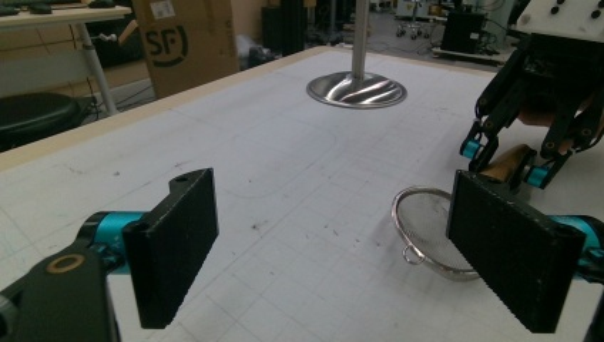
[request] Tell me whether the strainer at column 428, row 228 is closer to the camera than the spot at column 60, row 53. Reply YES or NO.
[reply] YES.
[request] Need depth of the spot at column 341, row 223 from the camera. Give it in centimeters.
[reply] 23.4 centimeters.
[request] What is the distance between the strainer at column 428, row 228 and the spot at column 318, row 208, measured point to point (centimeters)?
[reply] 8.3 centimeters.
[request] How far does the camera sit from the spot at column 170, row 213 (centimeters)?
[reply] 7.7 centimeters.
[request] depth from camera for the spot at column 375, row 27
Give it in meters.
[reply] 3.669 meters.
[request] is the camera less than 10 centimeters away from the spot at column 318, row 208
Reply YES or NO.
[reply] NO.
